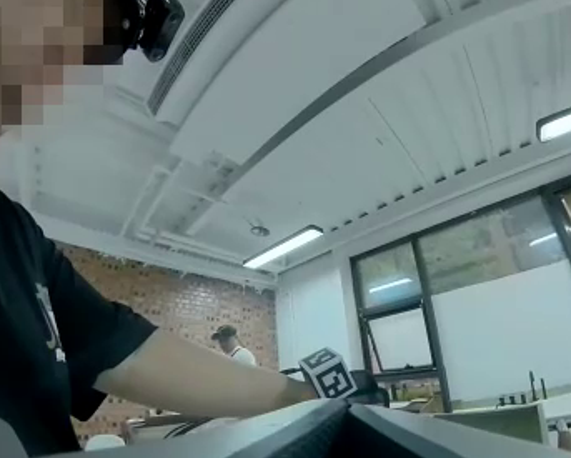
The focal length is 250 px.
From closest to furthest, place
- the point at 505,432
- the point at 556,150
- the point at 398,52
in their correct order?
1. the point at 505,432
2. the point at 398,52
3. the point at 556,150

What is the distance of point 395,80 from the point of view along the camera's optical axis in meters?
1.60

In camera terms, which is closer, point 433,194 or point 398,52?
point 398,52

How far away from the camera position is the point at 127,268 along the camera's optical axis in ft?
9.70

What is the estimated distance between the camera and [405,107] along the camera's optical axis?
177.8 cm

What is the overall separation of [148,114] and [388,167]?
6.975ft

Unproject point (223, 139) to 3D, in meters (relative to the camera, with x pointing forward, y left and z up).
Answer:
(1.698, 0.412, 0.589)

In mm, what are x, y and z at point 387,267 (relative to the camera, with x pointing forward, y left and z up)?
(3062, -1310, -478)

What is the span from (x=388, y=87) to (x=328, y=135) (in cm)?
62.0

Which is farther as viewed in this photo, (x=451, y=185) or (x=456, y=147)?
(x=451, y=185)

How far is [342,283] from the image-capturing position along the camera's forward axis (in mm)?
3101

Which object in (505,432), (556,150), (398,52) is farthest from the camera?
(556,150)

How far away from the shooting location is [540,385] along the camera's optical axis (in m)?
1.21

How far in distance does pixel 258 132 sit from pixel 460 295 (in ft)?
8.30

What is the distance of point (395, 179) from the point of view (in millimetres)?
2484

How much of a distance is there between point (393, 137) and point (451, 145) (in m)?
0.60

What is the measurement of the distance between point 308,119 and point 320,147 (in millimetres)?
488

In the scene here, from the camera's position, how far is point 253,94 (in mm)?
1427

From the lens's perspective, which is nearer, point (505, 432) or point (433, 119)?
point (505, 432)

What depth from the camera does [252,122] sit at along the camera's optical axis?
1589mm

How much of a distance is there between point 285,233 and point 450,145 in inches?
88.80

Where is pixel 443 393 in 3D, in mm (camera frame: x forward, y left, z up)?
(1902, -1596, -1708)

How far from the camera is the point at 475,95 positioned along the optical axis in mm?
1558
